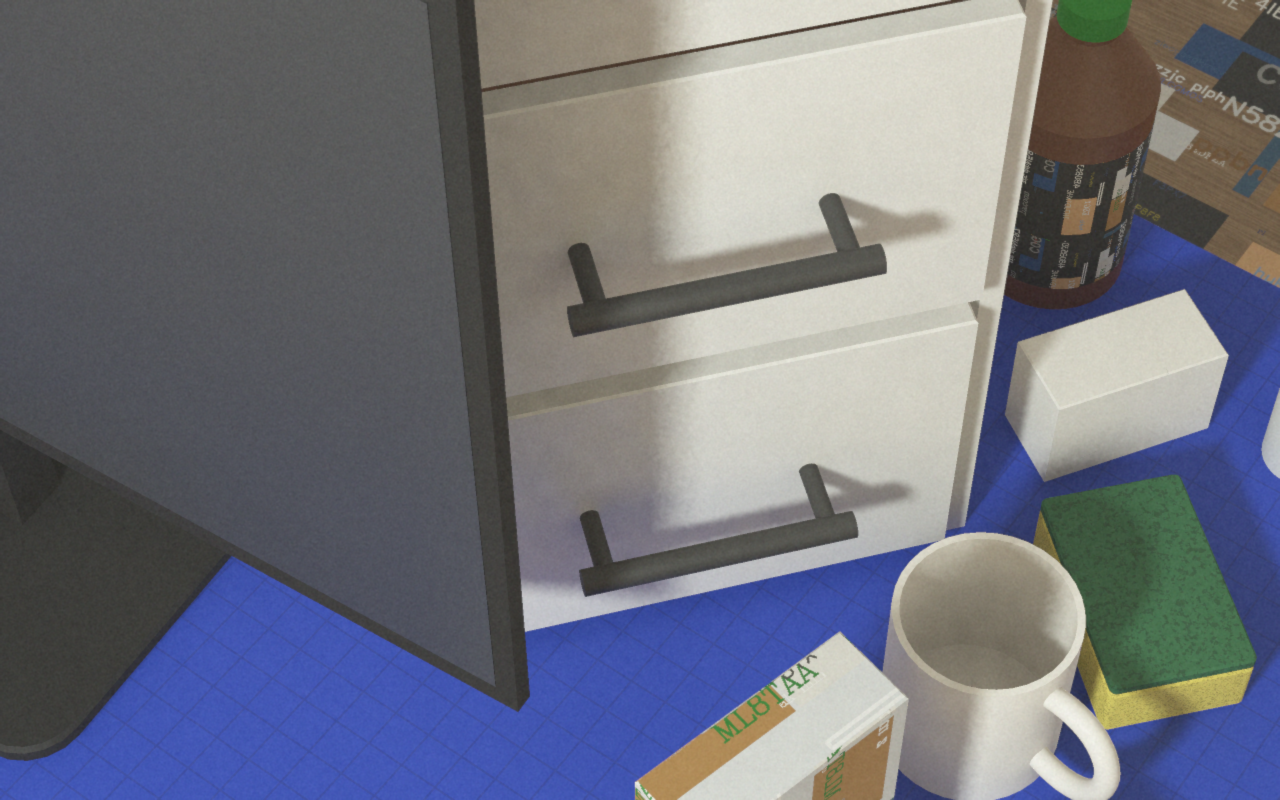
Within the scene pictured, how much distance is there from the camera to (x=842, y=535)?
39.94 inches

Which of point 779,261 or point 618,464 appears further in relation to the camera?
point 618,464

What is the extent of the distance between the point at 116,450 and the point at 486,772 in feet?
0.668

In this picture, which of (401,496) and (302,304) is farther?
(401,496)

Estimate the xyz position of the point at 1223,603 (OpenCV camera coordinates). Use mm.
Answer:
(238, 83, 1056)

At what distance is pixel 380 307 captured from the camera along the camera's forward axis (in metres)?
0.790

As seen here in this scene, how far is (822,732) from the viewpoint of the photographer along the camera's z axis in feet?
2.839

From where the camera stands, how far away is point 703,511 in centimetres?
104.1

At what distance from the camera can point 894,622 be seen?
995mm

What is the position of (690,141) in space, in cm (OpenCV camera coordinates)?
(1.7, -8.6, 86.3)

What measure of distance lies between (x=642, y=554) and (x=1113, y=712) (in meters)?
0.201

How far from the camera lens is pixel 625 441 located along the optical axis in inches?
38.94

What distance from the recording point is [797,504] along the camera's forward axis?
105.4 cm

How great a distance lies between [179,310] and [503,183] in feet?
0.384

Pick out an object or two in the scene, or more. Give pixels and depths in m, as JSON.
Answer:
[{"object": "mug", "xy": [994, 642], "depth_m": 1.076}, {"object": "box", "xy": [1114, 384], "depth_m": 1.100}]

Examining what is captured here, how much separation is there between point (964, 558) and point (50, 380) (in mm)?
362

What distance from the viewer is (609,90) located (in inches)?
32.90

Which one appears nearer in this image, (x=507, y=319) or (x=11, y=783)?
(x=507, y=319)
